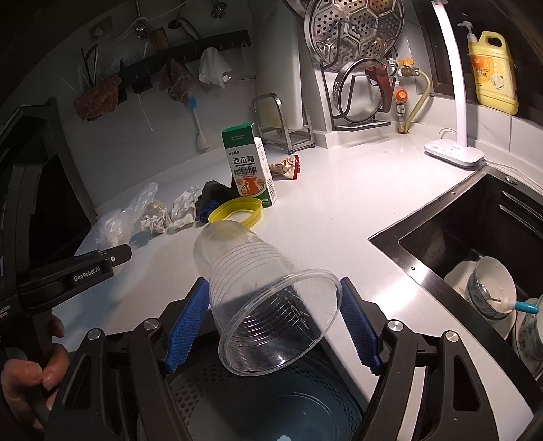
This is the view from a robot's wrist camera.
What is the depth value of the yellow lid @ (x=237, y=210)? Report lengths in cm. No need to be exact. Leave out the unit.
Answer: 33
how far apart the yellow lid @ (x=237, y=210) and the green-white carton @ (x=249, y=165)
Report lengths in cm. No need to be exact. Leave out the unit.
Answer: 7
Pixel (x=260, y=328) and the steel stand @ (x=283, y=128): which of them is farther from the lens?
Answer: steel stand @ (x=283, y=128)
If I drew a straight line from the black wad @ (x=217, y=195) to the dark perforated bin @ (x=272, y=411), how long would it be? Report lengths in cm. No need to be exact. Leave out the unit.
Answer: 39
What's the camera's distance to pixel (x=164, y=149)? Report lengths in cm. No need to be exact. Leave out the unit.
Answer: 61
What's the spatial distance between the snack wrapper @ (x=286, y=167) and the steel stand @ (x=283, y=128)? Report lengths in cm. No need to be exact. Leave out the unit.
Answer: 18
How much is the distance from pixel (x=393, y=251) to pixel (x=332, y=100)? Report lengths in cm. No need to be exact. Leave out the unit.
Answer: 43
